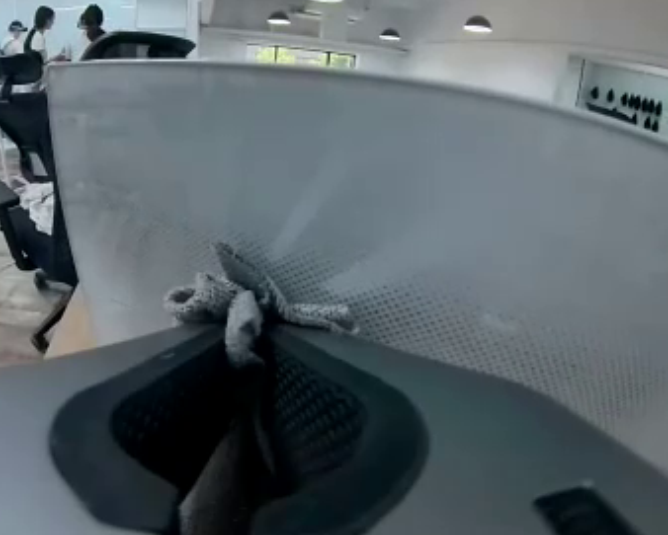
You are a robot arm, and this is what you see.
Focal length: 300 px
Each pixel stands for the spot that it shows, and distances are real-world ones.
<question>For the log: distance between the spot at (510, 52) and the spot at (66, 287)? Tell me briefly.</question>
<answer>284.8in or so.</answer>
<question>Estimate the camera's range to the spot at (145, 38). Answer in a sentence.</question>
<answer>The depth is 16.7in.</answer>
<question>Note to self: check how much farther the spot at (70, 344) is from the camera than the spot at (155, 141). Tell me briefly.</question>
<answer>About 5.3in further away.</answer>
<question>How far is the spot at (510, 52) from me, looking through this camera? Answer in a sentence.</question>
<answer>It's 183.3in away.</answer>
